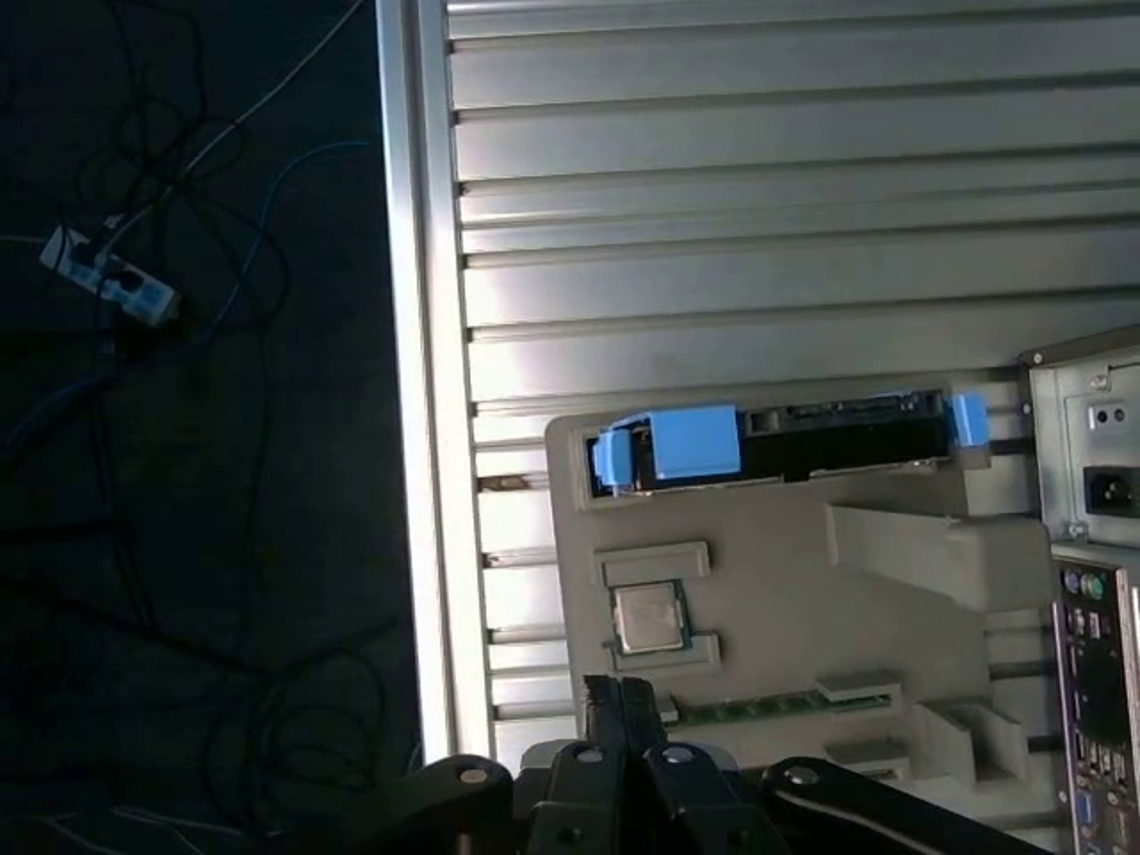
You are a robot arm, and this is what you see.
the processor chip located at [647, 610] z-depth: 355 mm.
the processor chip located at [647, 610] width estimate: 35 mm.
